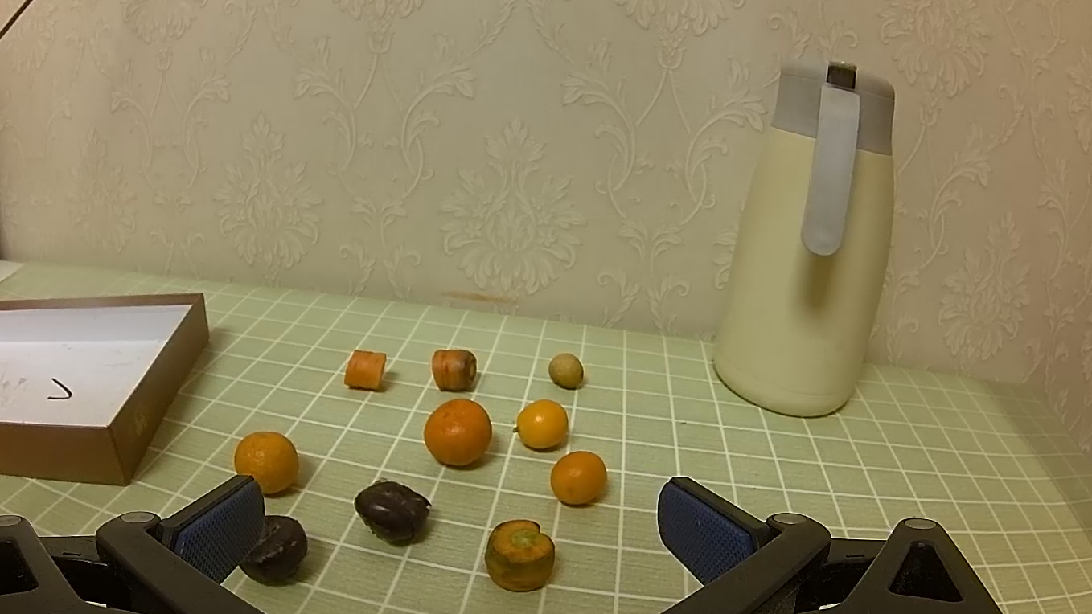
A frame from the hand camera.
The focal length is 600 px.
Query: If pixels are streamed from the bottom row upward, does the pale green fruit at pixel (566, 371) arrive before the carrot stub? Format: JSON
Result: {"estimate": "no"}
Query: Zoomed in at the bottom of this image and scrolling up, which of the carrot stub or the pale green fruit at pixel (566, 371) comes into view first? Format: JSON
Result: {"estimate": "the carrot stub"}
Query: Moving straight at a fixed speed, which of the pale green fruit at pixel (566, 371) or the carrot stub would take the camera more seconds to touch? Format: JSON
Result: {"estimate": "the pale green fruit"}
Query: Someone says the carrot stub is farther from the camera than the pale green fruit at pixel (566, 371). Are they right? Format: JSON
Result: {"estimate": "no"}
